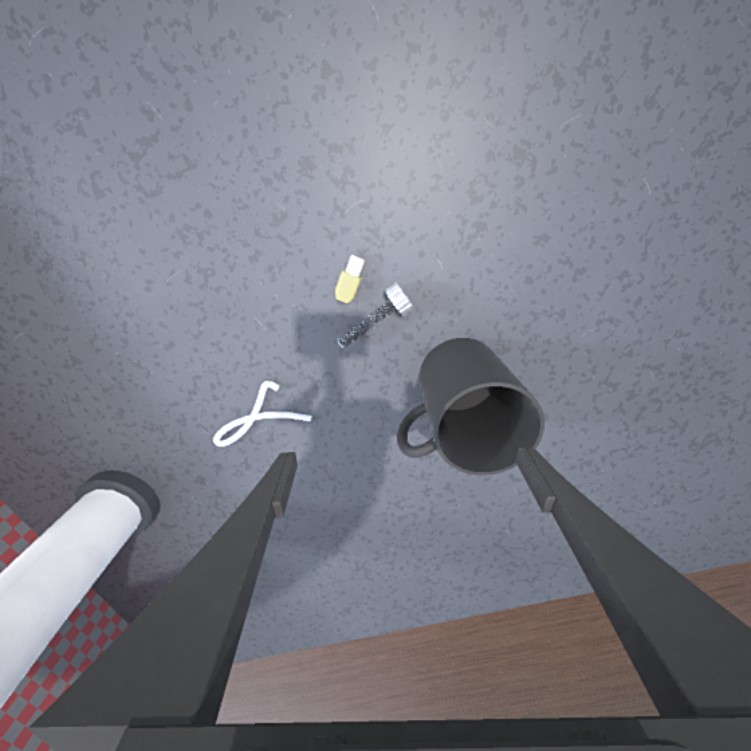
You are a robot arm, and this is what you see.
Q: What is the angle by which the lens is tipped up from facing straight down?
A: 24°.
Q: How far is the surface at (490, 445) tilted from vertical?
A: 0°.
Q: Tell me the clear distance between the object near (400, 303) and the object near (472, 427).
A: 4.8 cm.
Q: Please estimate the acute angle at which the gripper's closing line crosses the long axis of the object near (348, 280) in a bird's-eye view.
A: 67°.
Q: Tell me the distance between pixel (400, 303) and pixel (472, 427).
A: 13.8 cm.
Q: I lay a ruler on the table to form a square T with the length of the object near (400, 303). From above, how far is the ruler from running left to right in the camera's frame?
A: 51°.
